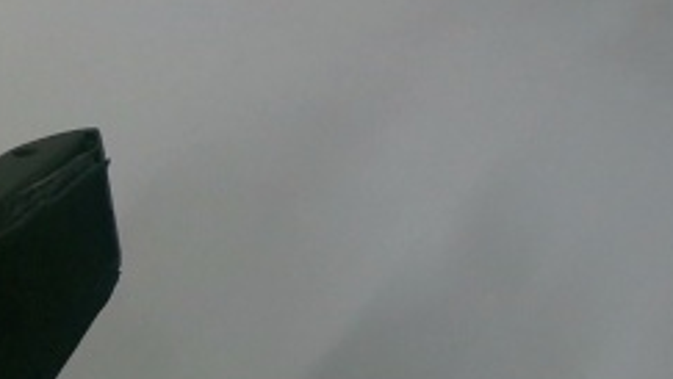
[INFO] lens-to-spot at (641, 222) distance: 175 millimetres
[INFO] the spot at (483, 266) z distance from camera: 170 millimetres
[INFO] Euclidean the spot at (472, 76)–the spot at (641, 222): 76 millimetres
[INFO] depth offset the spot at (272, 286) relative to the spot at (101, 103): -44 millimetres
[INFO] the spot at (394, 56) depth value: 220 millimetres
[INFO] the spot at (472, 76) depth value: 211 millimetres
